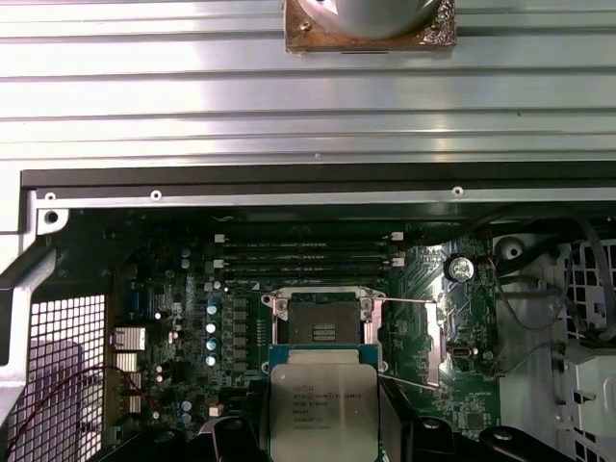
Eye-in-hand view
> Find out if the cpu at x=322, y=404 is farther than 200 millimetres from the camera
No.
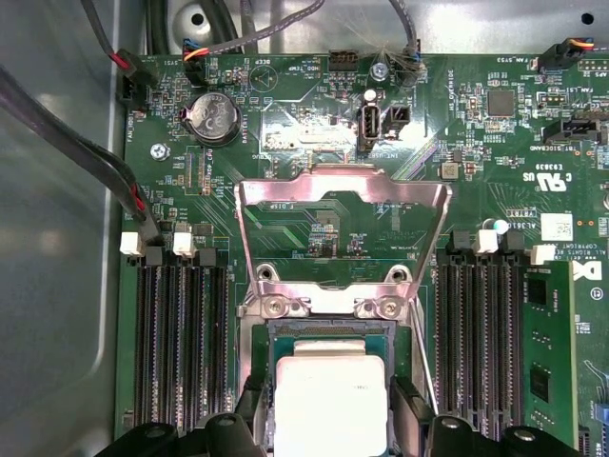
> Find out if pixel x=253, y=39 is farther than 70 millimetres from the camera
Yes.
